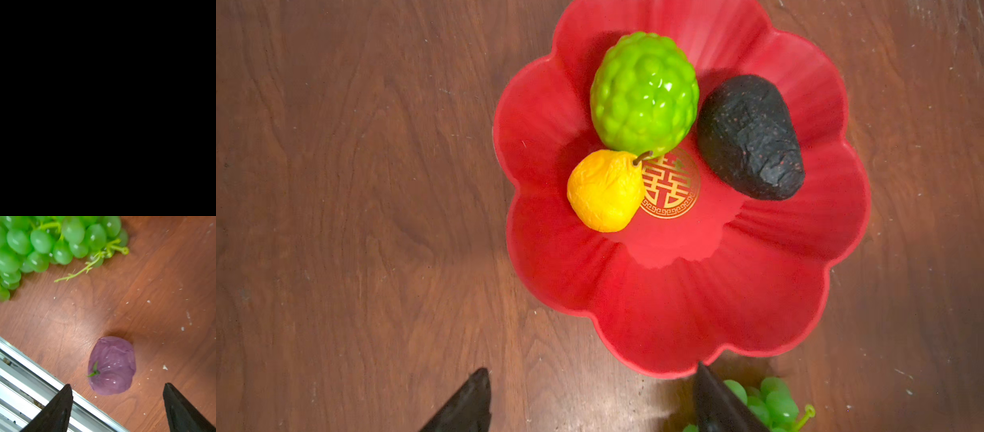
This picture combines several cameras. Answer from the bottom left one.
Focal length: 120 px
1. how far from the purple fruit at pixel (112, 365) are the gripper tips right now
2.5 cm.
